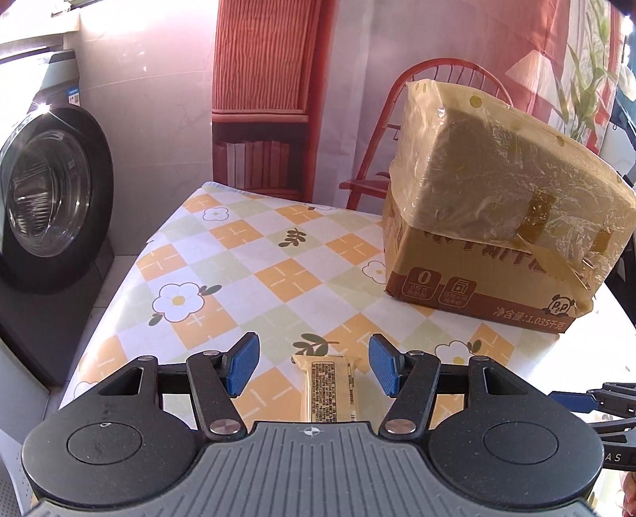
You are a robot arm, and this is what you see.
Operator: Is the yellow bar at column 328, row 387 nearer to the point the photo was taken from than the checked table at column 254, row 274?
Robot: Yes
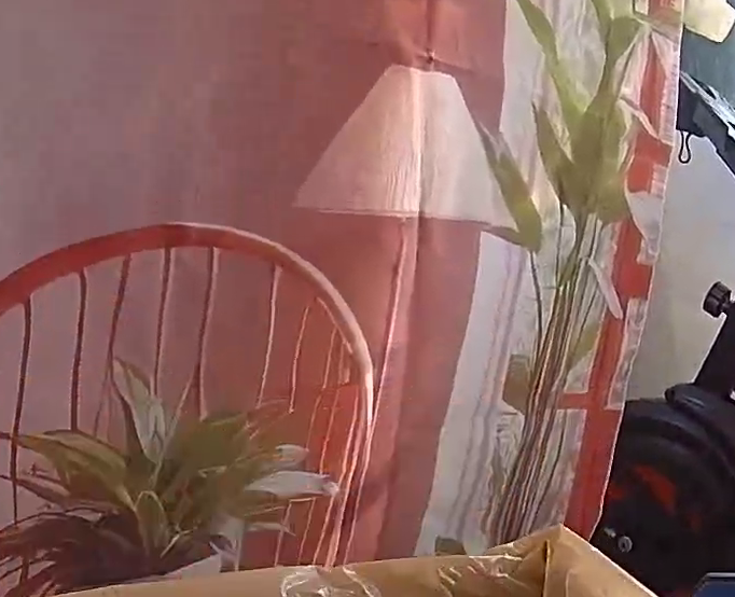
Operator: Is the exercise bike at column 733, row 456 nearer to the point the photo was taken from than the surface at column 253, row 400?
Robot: No
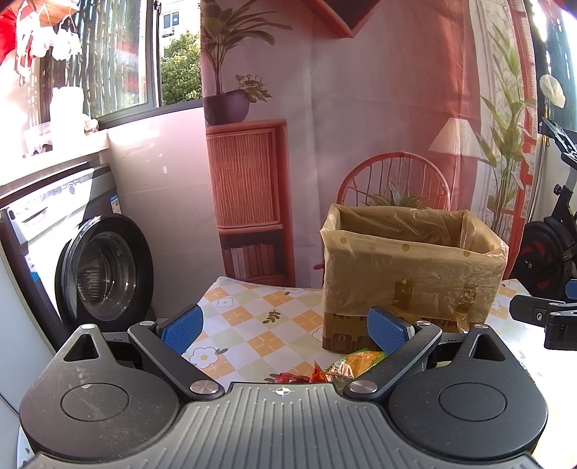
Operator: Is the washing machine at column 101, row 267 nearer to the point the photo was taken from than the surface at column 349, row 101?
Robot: No
